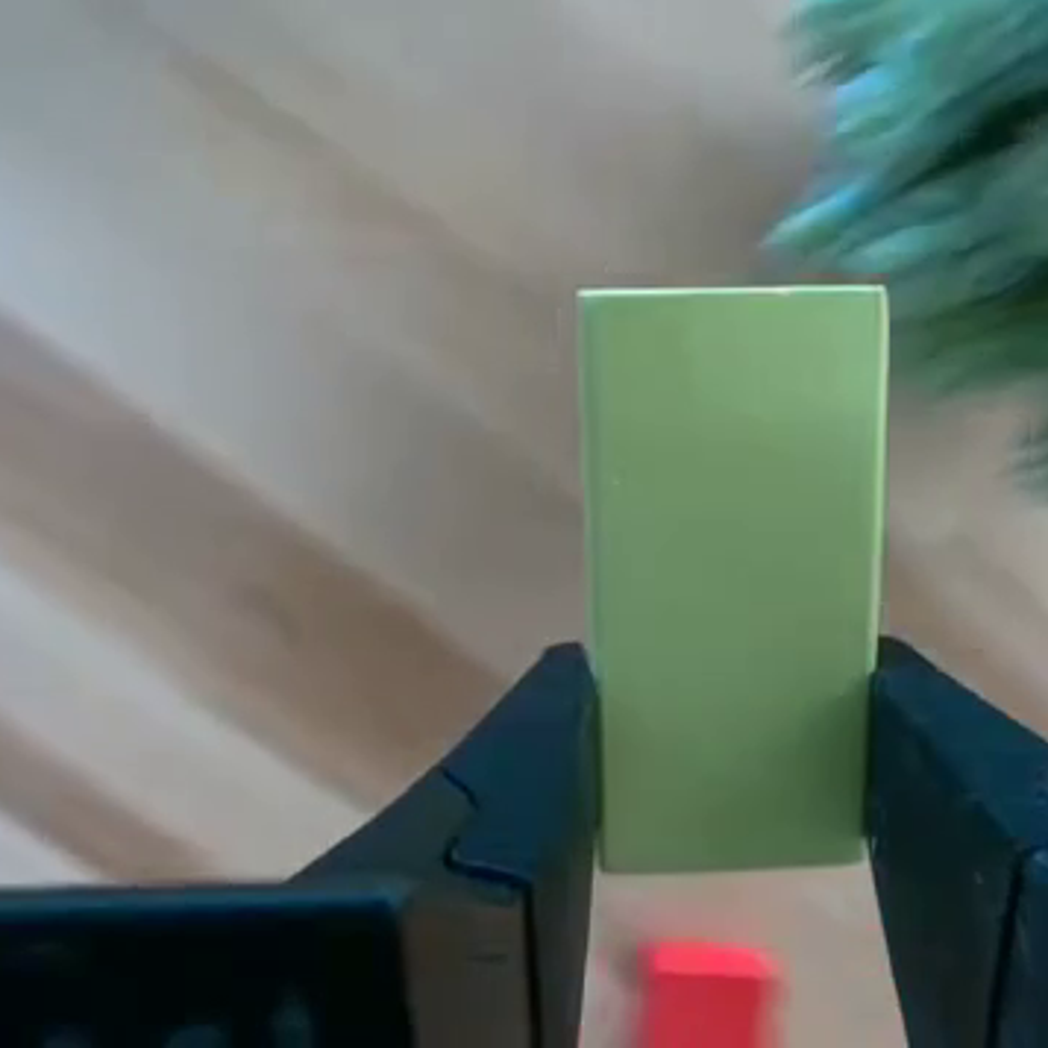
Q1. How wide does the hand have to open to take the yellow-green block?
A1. The yellow-green block is approximately 2.8cm in width.

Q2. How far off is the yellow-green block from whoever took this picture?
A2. The distance between the lens and the yellow-green block is 9.1cm.

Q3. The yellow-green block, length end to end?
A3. The actual length of the yellow-green block is close to 5.7cm.

